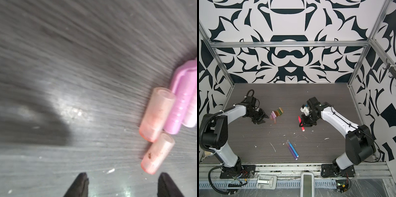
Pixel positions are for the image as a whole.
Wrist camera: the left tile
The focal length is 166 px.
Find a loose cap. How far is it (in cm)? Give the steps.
Pixel: (158, 152)
Opposite edges: (144, 171), (170, 135)
Span in the image = sqrt((170 - 144)**2 + (171 - 135)**2) = 44 px
Physical span ~ 3.9 cm
Distance from the camera = focal length * physical span / span in the image = 166 * 3.9 / 44 = 14.7 cm
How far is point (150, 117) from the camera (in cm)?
11.5
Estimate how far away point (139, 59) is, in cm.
9.6
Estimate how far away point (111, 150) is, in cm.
12.8
